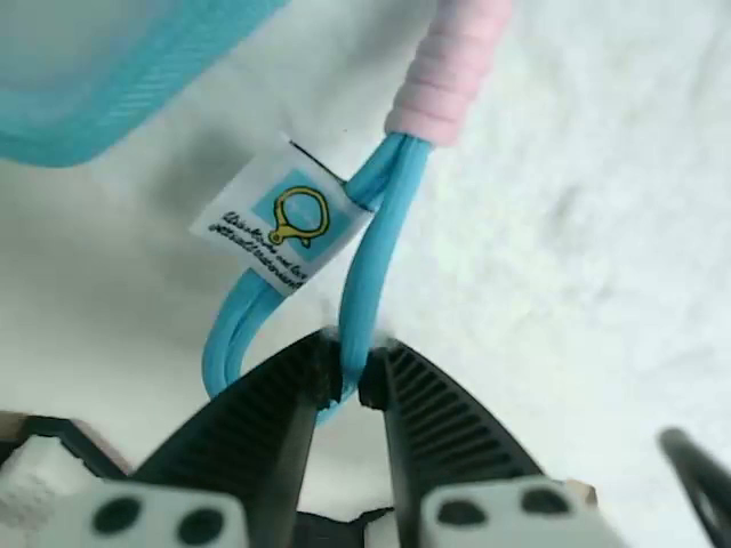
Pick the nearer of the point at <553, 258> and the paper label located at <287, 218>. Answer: The paper label located at <287, 218> is nearer the lens.
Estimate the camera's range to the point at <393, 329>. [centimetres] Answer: Around 18.2 centimeters.
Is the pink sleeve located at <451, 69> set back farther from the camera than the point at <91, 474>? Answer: no
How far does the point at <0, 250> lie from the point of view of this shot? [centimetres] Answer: Roughly 15.0 centimeters.
